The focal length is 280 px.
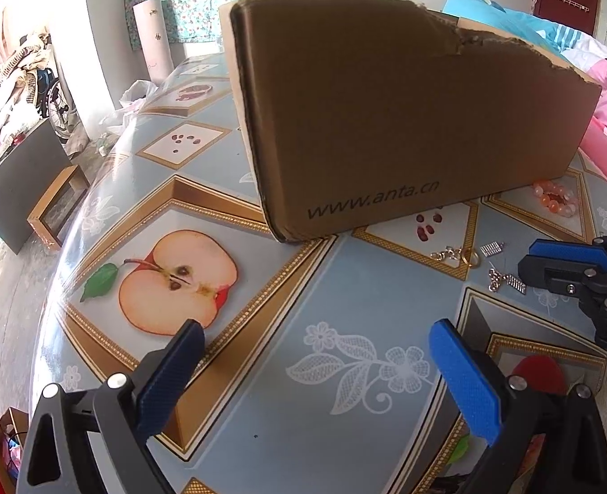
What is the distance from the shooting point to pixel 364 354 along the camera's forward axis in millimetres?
108

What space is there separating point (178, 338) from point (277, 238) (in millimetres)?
68

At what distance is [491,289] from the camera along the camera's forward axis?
0.398 feet

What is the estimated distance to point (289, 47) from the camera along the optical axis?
0.217 feet

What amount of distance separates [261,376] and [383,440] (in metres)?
0.057

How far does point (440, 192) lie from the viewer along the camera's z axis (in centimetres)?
14.5

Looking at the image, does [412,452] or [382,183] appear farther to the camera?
[382,183]

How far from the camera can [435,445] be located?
80 millimetres

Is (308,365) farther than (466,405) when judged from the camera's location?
Yes

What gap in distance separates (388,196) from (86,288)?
0.183 m

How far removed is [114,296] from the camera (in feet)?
0.411

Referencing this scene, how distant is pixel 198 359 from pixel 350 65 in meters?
0.124

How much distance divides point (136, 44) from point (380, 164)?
7.105 ft

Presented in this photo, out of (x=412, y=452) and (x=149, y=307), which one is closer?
(x=412, y=452)

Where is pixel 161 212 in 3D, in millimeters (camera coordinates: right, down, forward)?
(-94, -23, 164)

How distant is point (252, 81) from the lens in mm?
74

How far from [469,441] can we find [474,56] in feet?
0.524

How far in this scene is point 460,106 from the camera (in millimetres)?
97

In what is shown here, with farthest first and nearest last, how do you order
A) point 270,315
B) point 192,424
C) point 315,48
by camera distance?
1. point 270,315
2. point 192,424
3. point 315,48

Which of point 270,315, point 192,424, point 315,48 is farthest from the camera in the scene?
point 270,315

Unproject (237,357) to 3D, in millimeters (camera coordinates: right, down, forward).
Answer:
(-29, 47, 109)

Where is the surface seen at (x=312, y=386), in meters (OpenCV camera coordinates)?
(0.003, 0.056, 0.101)

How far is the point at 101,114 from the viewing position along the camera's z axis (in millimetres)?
1222
